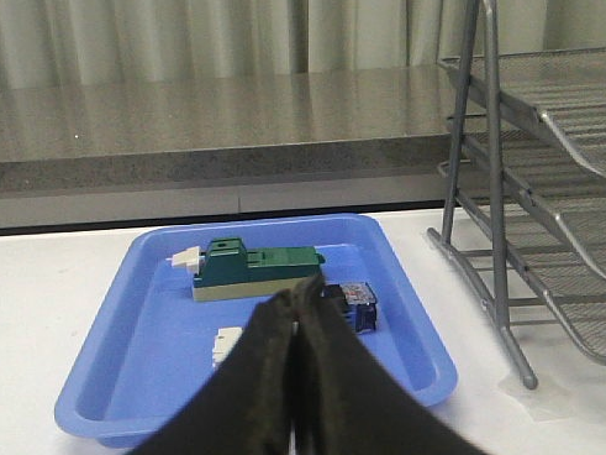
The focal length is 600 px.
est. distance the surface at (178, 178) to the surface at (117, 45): 0.67 m.
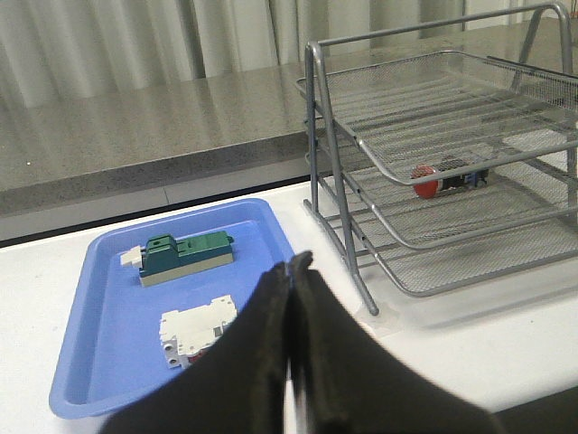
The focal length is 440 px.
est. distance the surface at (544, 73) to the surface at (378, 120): 0.19 m.
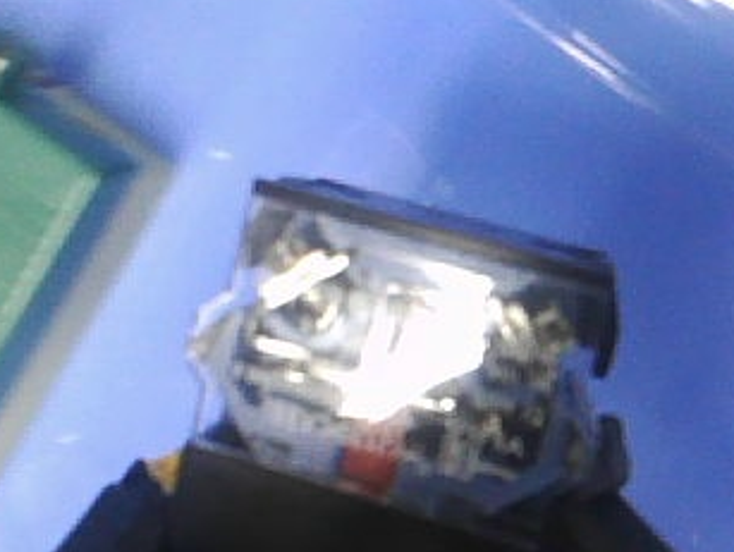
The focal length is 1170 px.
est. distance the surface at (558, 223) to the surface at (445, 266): 0.07 m.
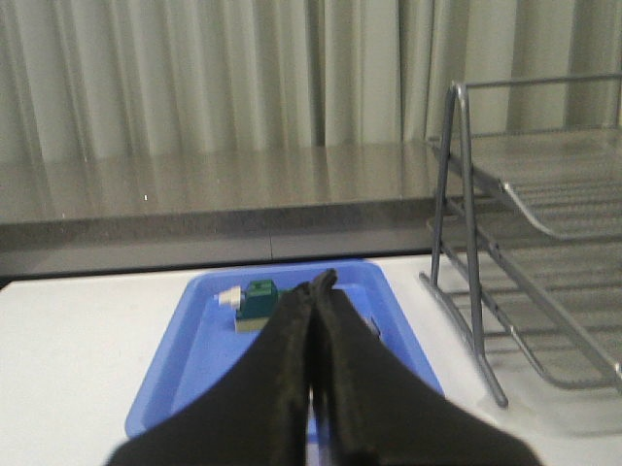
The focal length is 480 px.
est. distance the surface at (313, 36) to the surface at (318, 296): 1.20 m.
